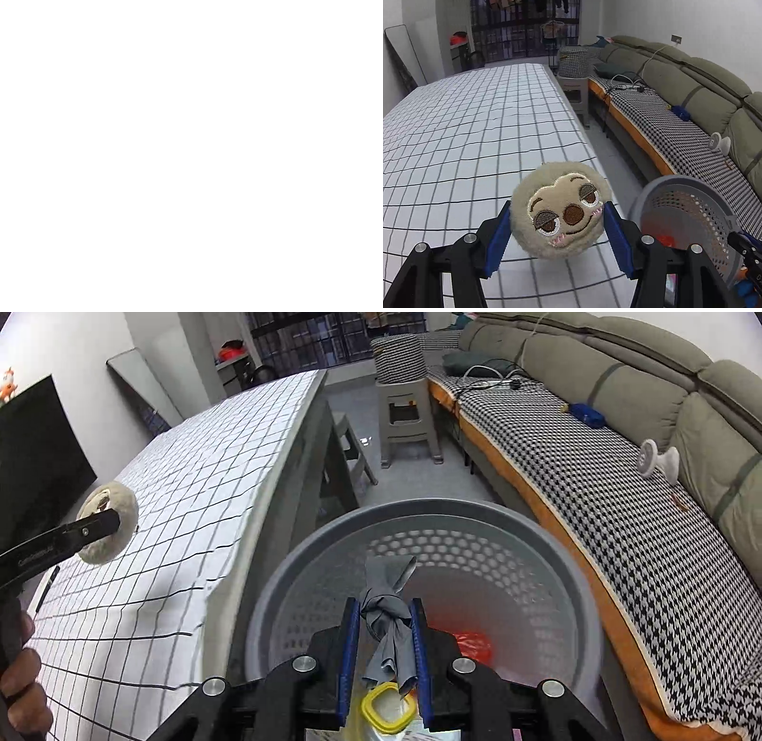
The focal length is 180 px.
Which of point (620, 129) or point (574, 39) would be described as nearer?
point (620, 129)

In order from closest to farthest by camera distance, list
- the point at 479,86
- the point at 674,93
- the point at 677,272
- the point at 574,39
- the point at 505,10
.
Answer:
1. the point at 677,272
2. the point at 479,86
3. the point at 674,93
4. the point at 505,10
5. the point at 574,39

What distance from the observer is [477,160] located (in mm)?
287

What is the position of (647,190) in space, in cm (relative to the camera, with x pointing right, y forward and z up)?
(13.3, 28.7, -6.2)

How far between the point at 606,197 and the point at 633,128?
1061 millimetres

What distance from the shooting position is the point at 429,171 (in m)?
0.254

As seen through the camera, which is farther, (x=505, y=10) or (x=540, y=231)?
(x=505, y=10)

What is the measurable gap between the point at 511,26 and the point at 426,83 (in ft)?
7.144

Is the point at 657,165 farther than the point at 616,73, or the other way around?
the point at 616,73

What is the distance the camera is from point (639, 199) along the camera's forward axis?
0.894 ft

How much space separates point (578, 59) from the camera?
1366 mm

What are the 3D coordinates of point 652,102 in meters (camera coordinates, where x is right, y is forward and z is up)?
(0.628, 1.261, 0.402)

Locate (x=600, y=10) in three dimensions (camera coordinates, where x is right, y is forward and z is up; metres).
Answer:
(0.660, 2.788, 2.999)

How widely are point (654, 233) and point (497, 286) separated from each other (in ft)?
1.265

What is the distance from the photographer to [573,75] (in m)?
1.449

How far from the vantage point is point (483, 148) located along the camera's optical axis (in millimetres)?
311

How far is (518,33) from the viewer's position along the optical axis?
293.0 centimetres

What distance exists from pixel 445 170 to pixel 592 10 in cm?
396.9

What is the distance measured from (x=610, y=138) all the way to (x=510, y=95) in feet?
4.091

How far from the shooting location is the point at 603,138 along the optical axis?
1.641 m

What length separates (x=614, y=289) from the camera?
0.478ft

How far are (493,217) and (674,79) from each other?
5.484 feet

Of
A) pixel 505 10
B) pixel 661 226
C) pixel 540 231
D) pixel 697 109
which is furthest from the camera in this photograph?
pixel 505 10
